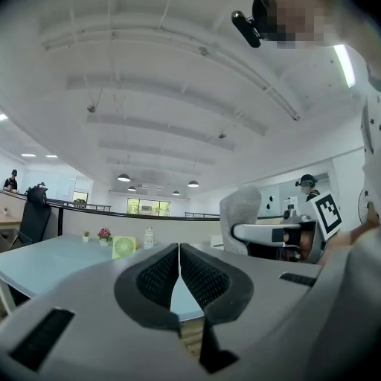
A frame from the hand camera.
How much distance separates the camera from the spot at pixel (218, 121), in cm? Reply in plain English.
The spot at pixel (218, 121) appears at a camera distance of 306.1 centimeters.
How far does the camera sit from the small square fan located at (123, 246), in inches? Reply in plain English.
The small square fan located at (123, 246) sits 21.2 inches from the camera.
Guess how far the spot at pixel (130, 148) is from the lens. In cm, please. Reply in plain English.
The z-distance from the camera to the spot at pixel (130, 148) is 396.7 centimeters.
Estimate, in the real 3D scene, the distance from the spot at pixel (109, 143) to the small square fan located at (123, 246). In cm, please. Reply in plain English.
The spot at pixel (109, 143) and the small square fan located at (123, 246) sit about 467.9 centimeters from each other.
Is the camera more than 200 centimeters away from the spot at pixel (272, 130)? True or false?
True.
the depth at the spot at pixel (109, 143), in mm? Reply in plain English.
Looking through the camera, the spot at pixel (109, 143) is about 3576 millimeters away.
